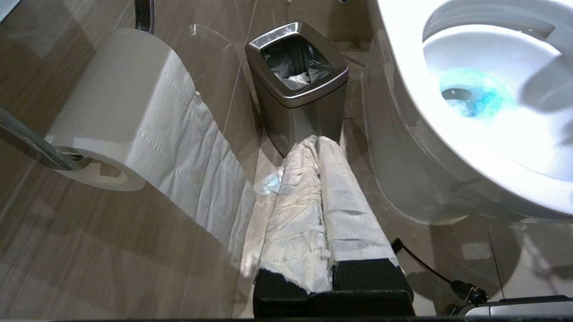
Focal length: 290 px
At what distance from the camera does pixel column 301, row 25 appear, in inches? 28.0 inches.
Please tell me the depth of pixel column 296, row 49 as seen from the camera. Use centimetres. 74.2 centimetres.
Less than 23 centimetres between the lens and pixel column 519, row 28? No.
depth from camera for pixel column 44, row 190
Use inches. 8.8 inches.
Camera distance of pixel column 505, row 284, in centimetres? 68.9 centimetres.
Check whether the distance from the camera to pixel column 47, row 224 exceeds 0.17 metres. Yes.
